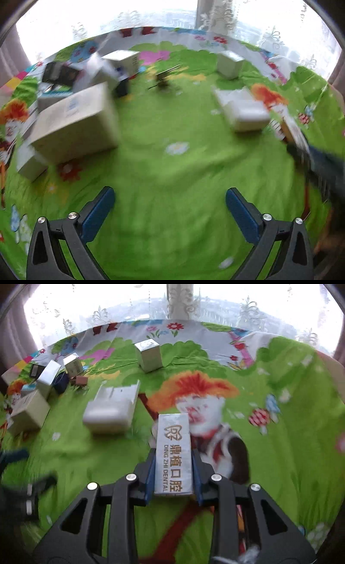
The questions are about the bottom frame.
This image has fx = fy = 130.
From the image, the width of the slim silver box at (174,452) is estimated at 3.0 cm.
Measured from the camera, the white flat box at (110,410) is 13.2 cm away.
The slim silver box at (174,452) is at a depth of 10.8 cm.
